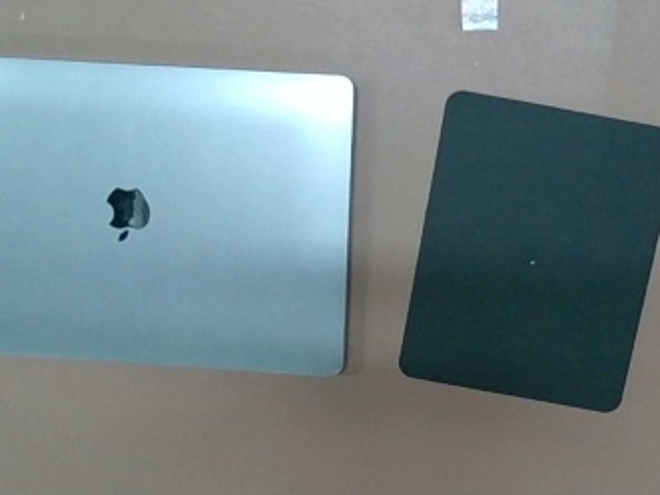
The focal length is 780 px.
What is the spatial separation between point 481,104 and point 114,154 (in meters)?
0.252

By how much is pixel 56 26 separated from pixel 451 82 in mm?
274

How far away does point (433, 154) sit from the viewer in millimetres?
528

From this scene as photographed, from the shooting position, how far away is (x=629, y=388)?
535mm

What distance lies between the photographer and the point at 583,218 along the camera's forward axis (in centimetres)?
51.9

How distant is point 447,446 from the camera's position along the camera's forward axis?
0.562 metres

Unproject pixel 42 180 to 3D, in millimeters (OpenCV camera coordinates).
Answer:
(-195, -46, 556)

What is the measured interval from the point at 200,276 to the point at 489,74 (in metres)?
0.243

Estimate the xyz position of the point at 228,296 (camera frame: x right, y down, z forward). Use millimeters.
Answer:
(-69, 34, 553)

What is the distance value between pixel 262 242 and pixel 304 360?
0.290 feet

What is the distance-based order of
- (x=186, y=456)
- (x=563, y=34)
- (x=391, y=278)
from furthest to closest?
(x=186, y=456) → (x=391, y=278) → (x=563, y=34)

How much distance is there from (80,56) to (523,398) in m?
0.392

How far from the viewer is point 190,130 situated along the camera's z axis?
0.535m

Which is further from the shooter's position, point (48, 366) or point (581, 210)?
point (48, 366)

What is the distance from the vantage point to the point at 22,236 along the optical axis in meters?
0.566

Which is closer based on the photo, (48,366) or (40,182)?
(40,182)

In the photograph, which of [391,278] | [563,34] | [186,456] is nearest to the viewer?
[563,34]

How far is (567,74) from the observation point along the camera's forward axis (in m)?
0.505

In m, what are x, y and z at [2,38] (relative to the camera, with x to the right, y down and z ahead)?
(-0.223, -0.144, 0.559)

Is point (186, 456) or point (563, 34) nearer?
point (563, 34)

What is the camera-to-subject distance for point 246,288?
1.804ft

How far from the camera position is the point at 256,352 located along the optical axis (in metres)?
0.558

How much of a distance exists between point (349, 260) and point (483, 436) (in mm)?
161
